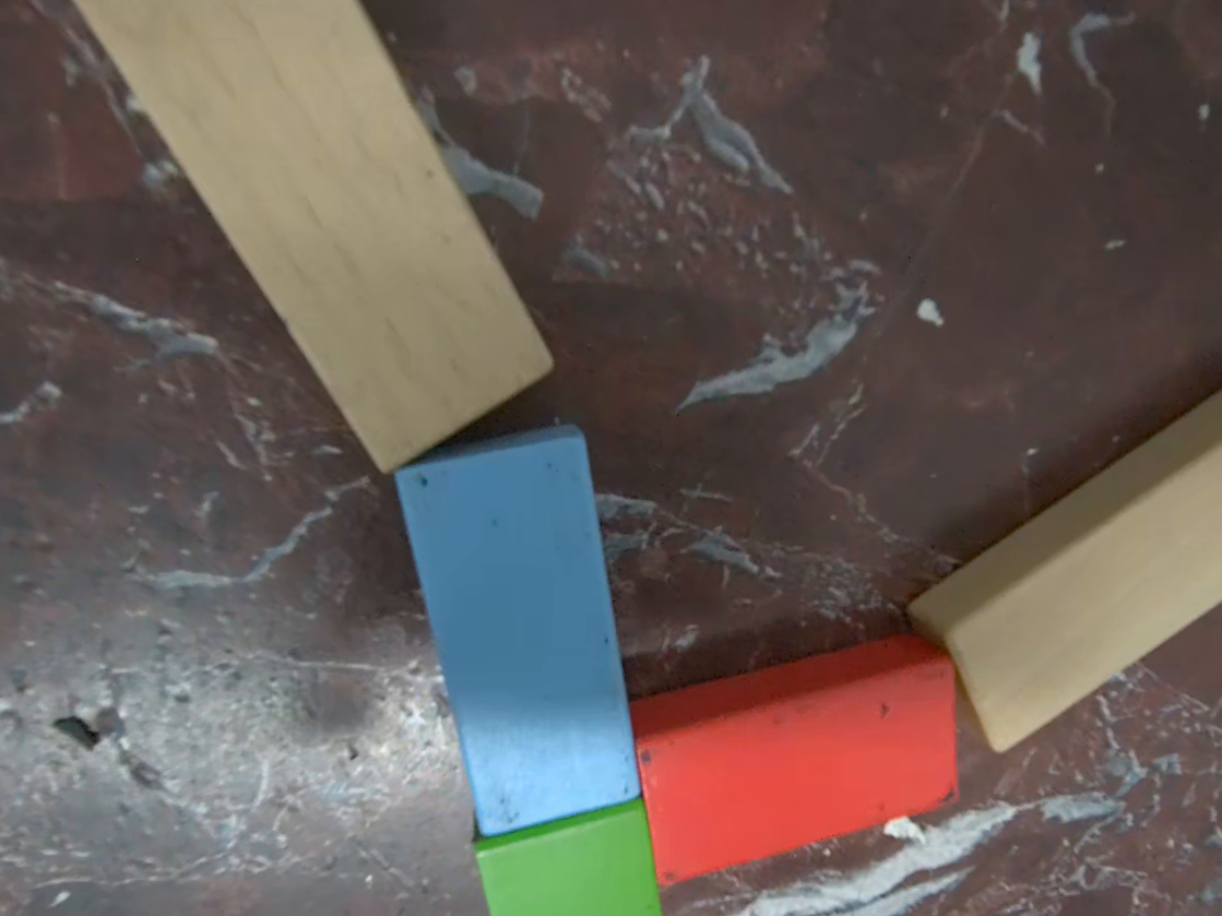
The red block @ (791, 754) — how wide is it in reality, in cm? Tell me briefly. It measures about 3.2 centimetres.
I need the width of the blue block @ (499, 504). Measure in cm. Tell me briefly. Roughly 2.8 centimetres.
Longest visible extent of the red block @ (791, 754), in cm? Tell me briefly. 6.1 centimetres or so.
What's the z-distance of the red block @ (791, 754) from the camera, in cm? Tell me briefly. That's 13.4 centimetres.
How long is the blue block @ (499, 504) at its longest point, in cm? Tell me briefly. It comes to about 6.1 centimetres.
